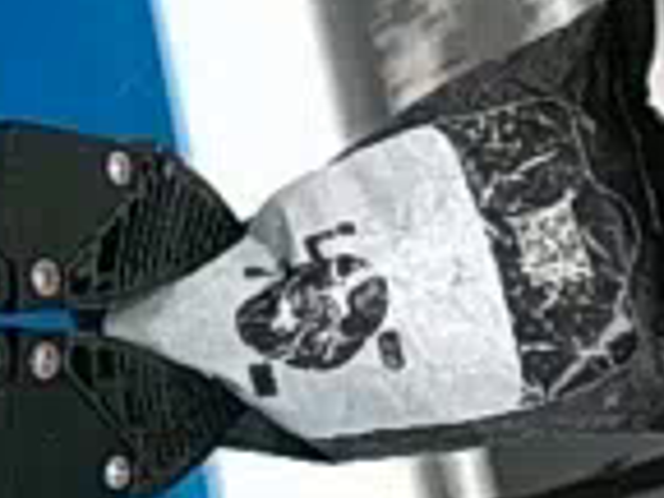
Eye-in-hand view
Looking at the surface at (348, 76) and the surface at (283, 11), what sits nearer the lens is the surface at (283, 11).
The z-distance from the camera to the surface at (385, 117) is 2.01 m.
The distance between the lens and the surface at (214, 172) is 0.43 m.
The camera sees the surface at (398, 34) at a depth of 2.17 m.
